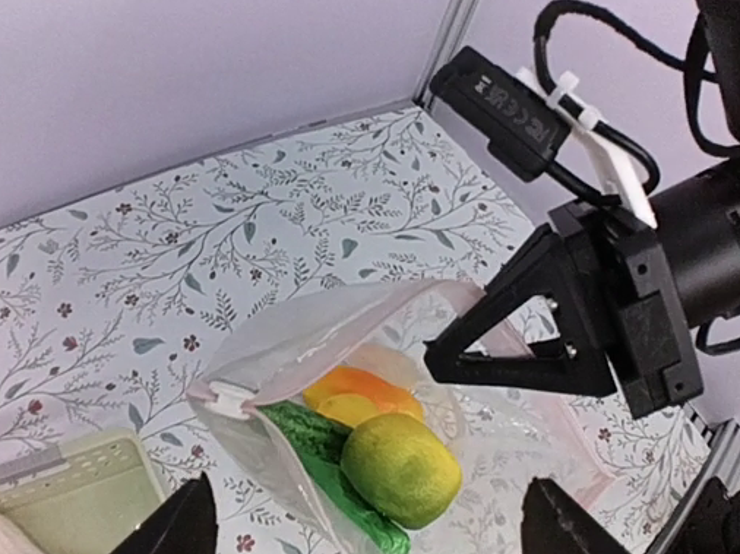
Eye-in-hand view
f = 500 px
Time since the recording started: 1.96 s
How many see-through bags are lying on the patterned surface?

Just one

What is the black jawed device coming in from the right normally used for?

Gripping and picking up objects

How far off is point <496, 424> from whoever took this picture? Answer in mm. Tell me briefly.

The camera is 507 millimetres from point <496, 424>.

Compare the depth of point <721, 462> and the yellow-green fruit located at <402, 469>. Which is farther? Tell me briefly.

My answer is point <721, 462>.

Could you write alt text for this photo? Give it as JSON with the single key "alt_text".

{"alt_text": "A black robot gripper reaches toward an open translucent bag holding colorful produce-like items on a floral-patterned surface."}

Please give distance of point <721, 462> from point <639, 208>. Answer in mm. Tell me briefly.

They're about 626 millimetres apart.

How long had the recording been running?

The recording had been running for 1.96 s.

